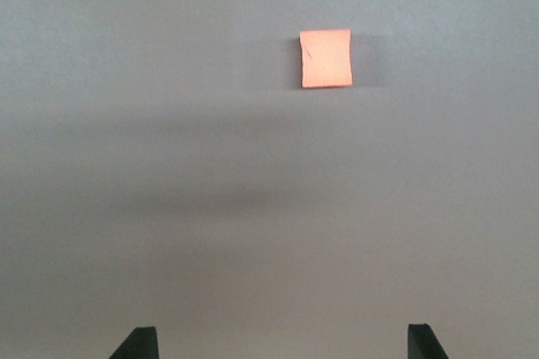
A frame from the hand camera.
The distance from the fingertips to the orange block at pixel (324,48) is 406 mm.
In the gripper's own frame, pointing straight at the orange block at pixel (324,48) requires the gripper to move up.
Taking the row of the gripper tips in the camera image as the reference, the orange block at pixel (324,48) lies above it.
